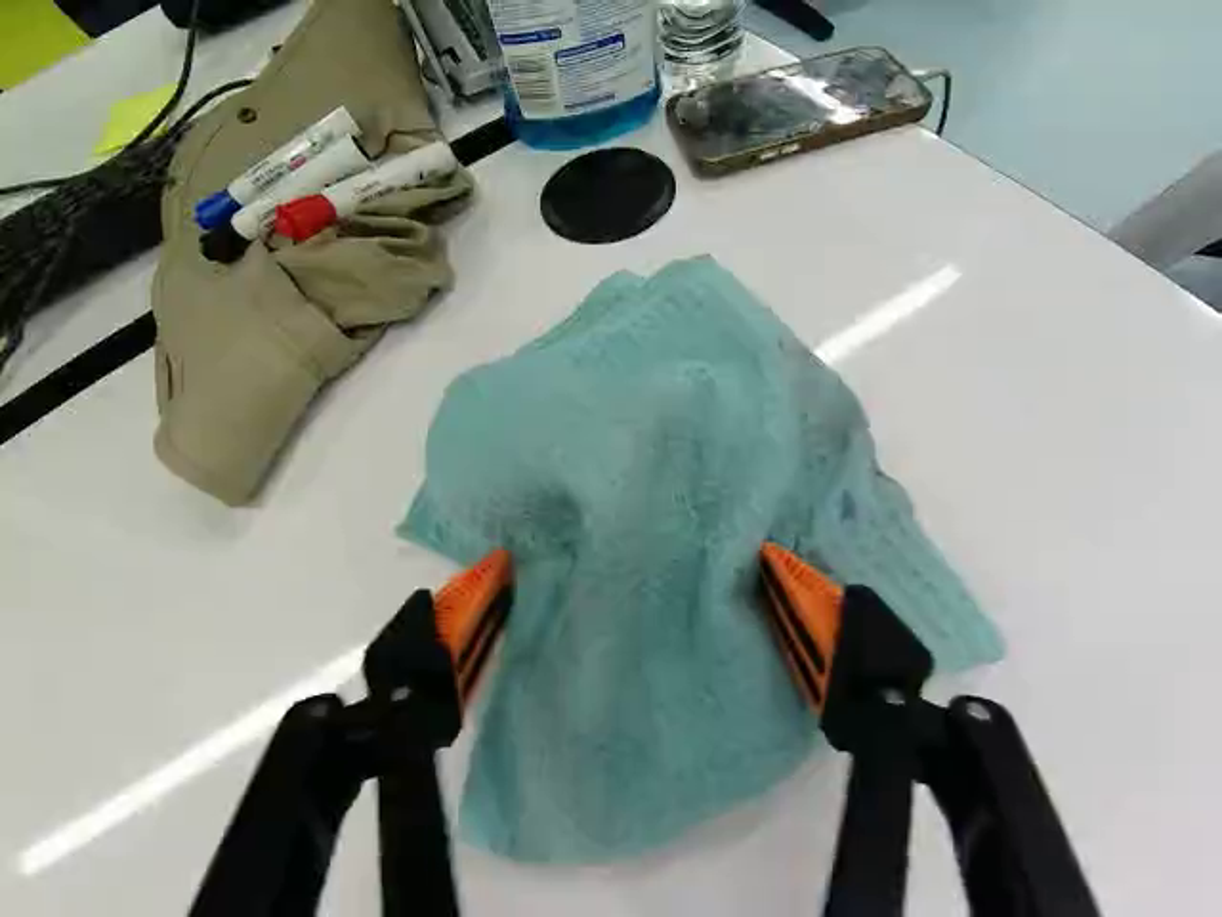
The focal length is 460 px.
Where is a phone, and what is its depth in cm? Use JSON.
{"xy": [802, 107], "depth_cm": 29.7}
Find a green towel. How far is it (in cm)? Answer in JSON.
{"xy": [659, 449], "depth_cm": 17.2}
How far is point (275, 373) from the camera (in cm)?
24.5
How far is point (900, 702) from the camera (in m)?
0.110
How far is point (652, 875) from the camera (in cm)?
16.0
